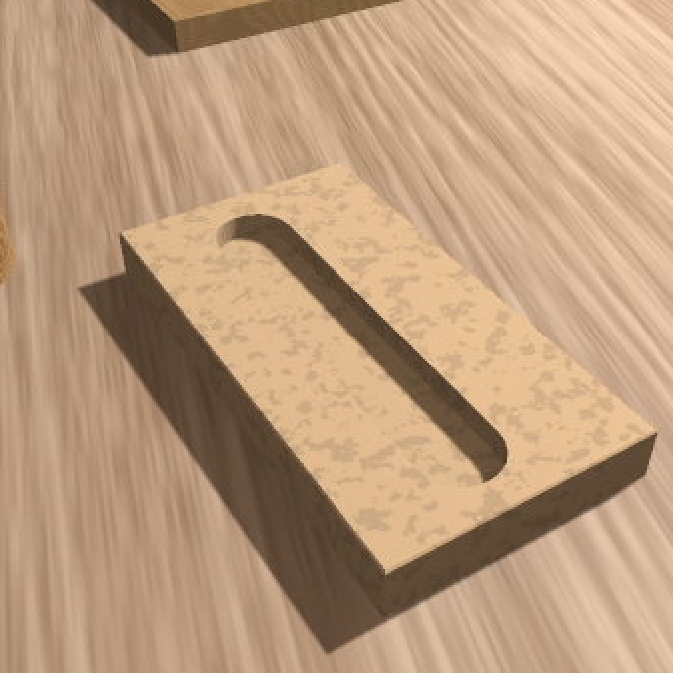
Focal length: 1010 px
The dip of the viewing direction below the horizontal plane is 40 degrees.
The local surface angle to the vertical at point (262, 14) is 1 degree.
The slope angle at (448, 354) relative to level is 0 degrees.
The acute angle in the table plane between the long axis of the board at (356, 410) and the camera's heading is 31 degrees.
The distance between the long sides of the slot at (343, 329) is 2 cm.
